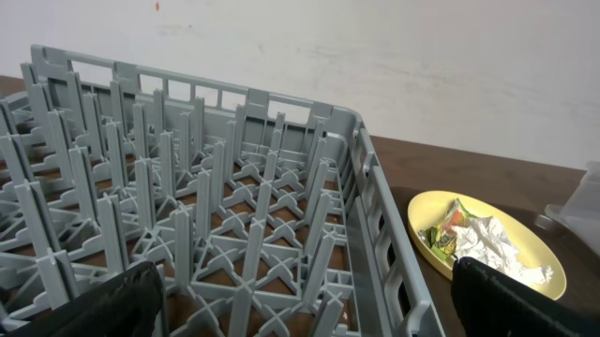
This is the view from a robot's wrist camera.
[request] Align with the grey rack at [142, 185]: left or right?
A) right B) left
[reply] B) left
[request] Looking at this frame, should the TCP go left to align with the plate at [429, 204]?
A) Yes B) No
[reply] B) No
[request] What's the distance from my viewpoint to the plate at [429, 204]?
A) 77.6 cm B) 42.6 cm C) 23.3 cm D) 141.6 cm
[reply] B) 42.6 cm
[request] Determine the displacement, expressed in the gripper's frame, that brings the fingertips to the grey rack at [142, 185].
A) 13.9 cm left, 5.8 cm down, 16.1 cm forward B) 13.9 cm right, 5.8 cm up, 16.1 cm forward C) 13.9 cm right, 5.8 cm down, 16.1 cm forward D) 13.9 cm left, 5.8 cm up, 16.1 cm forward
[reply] A) 13.9 cm left, 5.8 cm down, 16.1 cm forward
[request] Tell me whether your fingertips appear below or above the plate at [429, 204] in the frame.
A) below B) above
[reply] A) below
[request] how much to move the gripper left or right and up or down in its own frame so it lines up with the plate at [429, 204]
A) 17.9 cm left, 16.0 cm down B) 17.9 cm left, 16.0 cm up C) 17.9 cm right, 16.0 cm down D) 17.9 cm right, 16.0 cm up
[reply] C) 17.9 cm right, 16.0 cm down
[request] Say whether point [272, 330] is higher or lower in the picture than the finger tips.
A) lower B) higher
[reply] A) lower
